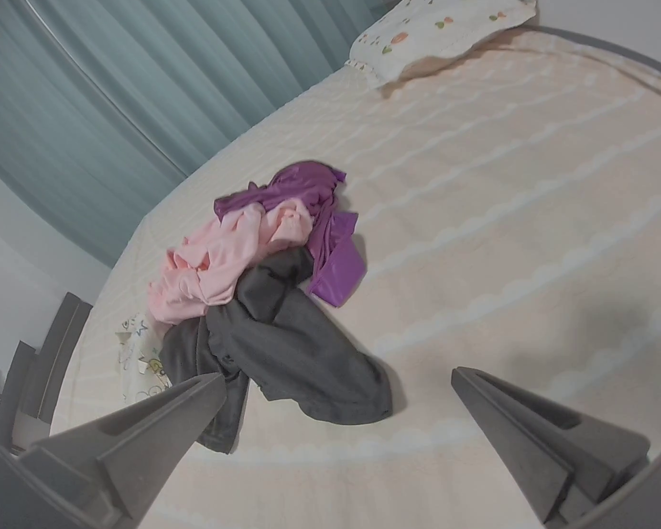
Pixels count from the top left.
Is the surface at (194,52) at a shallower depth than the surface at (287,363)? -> No.
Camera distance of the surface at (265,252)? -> Around 24.8 centimeters.
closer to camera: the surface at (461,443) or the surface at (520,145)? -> The surface at (461,443).
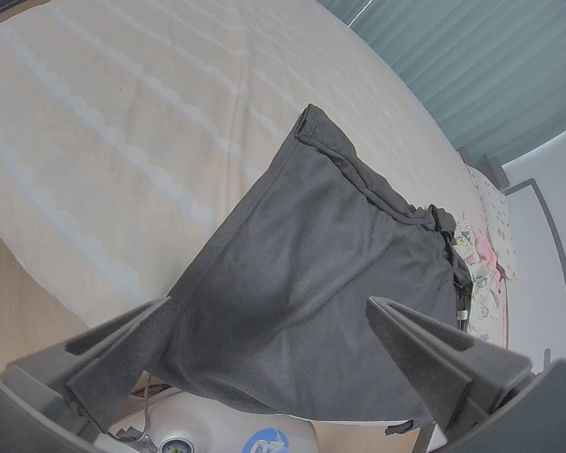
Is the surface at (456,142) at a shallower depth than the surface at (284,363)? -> No.
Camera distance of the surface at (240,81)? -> Around 22.8 centimeters.
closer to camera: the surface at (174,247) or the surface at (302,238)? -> The surface at (174,247).
